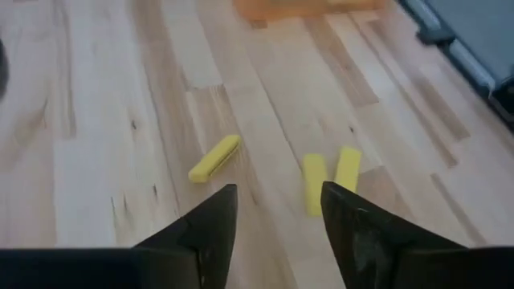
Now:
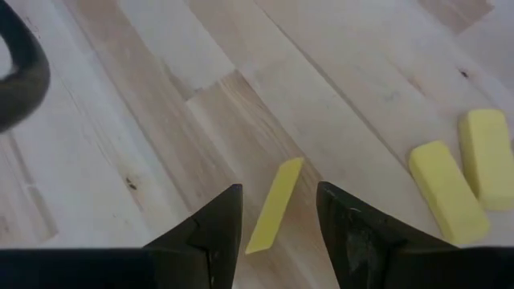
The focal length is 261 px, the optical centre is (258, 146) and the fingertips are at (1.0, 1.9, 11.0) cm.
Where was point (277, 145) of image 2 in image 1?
[229, 130]
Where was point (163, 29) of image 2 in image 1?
[187, 48]
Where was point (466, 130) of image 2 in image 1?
[338, 155]
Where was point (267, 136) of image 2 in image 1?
[225, 124]
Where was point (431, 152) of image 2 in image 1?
[314, 160]
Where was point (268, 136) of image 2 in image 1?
[226, 124]
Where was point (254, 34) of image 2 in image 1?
[240, 69]
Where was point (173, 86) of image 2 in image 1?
[181, 81]
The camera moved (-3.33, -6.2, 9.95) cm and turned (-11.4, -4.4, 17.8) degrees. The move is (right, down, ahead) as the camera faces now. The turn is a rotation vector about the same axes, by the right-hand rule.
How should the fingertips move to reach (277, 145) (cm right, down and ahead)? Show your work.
Same point in image 1: (229, 130)
Lens distortion: small
Without the rotation = (229, 130) rotated by (11.4, 4.4, -17.8) degrees = (237, 85)
Disparity in y = 85 − 145 = -60 px
Pixels from centre = 85 − 146 = -61 px
Depth = (focal length × move down − pixels from centre × move ahead) ÷ disparity = (261 × (-6.2) − (-61) × 9.95) ÷ (-60) = (-1618.2 − (-606.95)) ÷ (-60) = -1011.25 ÷ (-60) = 16.9 cm
Right of the camera = (x − centre x) × depth ÷ focal length = (277 − 258) × 16.9 ÷ 261 = 1.2 cm
Down from the camera = (y − centre y) × depth ÷ focal length = (145 − 146) × 16.9 ÷ 261 = -0.1 cm
Offset = (right, down, depth) − fingertips = (1.2, -0.1, 16.9) − (1.0, 1.9, 11.0) = (0.2, -2.0, 5.9) cm
Would closing now pinch that exact spot? no
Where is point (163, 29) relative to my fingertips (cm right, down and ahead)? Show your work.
Same point in image 1: (187, 48)
Lens distortion: small
Without the rotation = (187, 48) rotated by (11.4, 4.4, -17.8) degrees = (166, 14)
Disparity in y = 14 − 29 = -15 px
Pixels from centre = 14 − 146 = -132 px
Depth = (focal length × move down − pixels from centre × move ahead) ÷ disparity = (261 × (-6.2) − (-132) × 9.95) ÷ (-15) = (-1618.2 − (-1313.4)) ÷ (-15) = -304.8 ÷ (-15) = 20.3 cm
Right of the camera = (x − centre x) × depth ÷ focal length = (163 − 258) × 20.3 ÷ 261 = -7.4 cm
Down from the camera = (y − centre y) × depth ÷ focal length = (29 − 146) × 20.3 ÷ 261 = -9.1 cm
Offset = (right, down, depth) − fingertips = (-7.4, -9.1, 20.3) − (1.0, 1.9, 11.0) = (-8.4, -11.0, 9.3) cm
Would closing now pinch that exact spot? no
